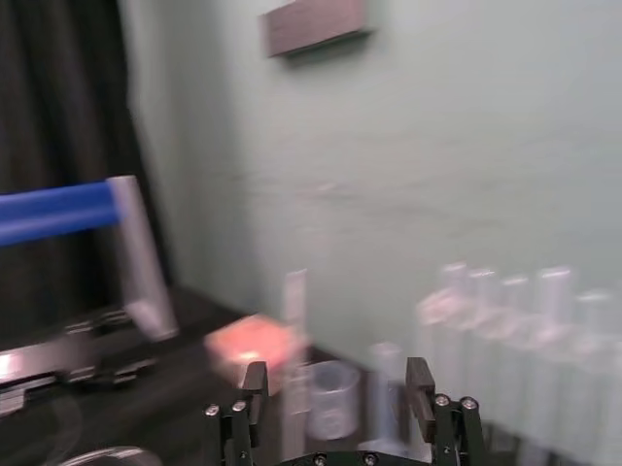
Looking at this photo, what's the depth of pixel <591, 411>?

The depth is 52.3cm.

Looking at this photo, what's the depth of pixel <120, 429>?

The depth is 45.9cm.

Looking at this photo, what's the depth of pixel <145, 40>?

The depth is 125.9cm.

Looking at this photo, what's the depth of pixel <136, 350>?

The depth is 62.9cm.

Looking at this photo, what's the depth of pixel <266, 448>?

The depth is 42.0cm.

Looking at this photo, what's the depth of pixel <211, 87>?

The depth is 107.1cm.

